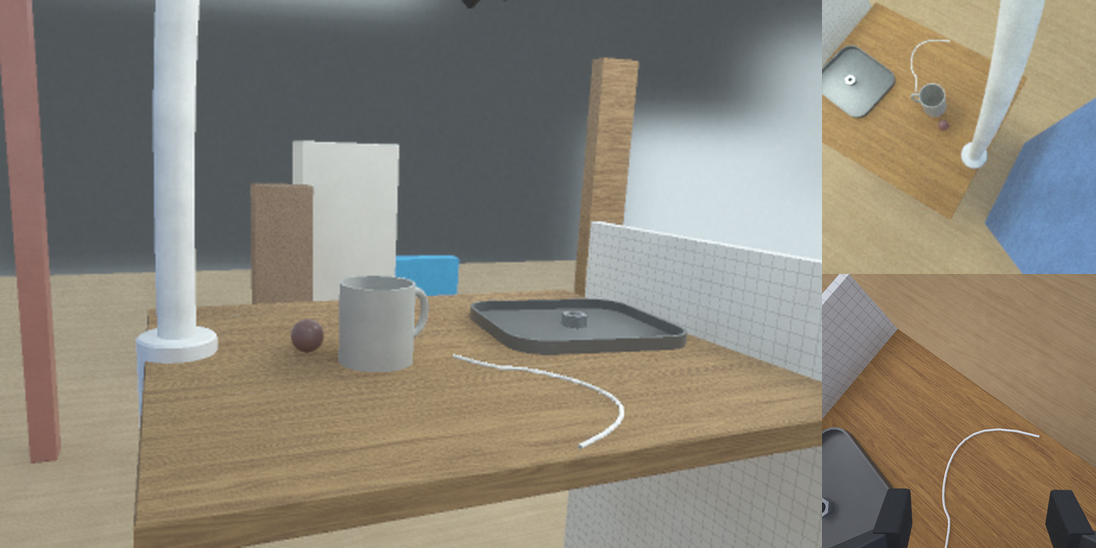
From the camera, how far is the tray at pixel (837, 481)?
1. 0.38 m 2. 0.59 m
2. 0.59 m
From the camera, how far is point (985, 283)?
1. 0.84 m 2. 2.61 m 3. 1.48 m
3. 1.48 m
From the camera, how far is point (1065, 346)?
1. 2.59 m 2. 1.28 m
2. 1.28 m
